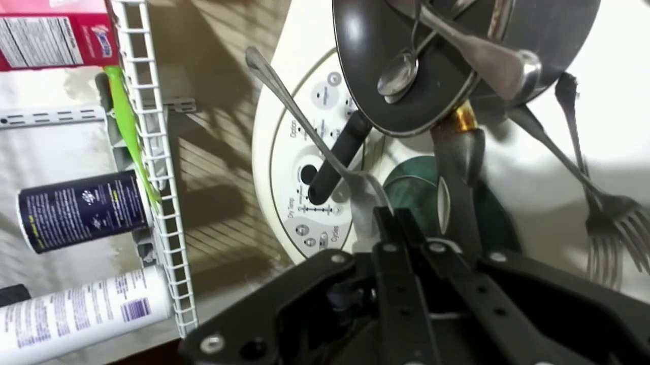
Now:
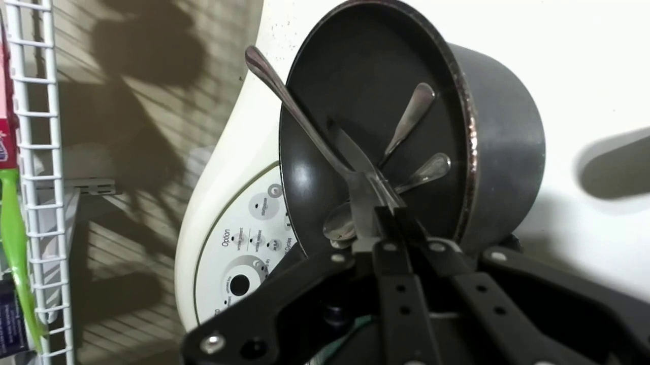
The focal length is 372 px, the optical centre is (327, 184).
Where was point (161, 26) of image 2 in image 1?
out of view
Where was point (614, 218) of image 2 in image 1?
out of view
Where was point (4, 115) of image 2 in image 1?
[104, 10]
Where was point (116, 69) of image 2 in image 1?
out of view
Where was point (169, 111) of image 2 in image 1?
[233, 30]
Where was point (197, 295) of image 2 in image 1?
[274, 188]
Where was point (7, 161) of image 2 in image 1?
[112, 58]
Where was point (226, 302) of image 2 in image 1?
[298, 191]
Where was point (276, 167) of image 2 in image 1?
[334, 54]
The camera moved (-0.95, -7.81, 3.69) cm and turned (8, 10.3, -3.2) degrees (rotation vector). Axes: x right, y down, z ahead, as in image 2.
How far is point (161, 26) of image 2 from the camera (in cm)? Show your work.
Same point in image 1: out of view, so can't triangulate
Depth by eye ≈ 61.0 cm
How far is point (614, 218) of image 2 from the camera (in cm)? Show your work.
Same point in image 1: out of view, so can't triangulate
Depth by eye ≈ 25.8 cm
